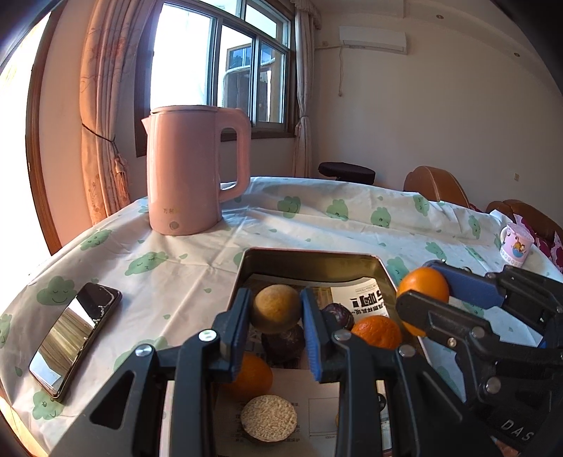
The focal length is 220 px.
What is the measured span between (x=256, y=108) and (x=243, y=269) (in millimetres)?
1818

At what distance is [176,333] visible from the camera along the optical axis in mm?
172

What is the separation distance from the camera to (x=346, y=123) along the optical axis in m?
2.17

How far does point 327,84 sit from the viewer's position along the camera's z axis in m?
2.03

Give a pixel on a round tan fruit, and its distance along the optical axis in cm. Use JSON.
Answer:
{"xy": [274, 315], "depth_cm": 10.1}

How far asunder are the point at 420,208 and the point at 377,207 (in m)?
0.12

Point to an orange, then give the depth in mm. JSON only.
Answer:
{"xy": [428, 281], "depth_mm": 94}

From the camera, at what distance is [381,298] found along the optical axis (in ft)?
0.67

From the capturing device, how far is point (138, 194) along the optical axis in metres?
0.89

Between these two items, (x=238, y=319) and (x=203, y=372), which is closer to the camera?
(x=203, y=372)

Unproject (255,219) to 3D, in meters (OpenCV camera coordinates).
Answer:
(-0.037, -0.039, 0.393)

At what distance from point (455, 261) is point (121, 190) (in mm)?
1065

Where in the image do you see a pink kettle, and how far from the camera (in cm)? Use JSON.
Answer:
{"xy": [190, 176], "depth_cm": 31.1}

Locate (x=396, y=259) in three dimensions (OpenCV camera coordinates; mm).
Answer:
(183, 29, 288)

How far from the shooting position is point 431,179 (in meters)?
1.17

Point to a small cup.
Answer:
(516,246)

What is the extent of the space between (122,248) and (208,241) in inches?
5.81

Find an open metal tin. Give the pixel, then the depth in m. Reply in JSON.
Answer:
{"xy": [317, 258], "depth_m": 0.232}

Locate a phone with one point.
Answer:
(76, 338)

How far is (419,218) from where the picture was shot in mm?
390

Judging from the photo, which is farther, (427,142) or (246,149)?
(427,142)

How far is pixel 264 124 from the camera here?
5.914ft

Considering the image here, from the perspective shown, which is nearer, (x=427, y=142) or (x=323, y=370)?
(x=323, y=370)
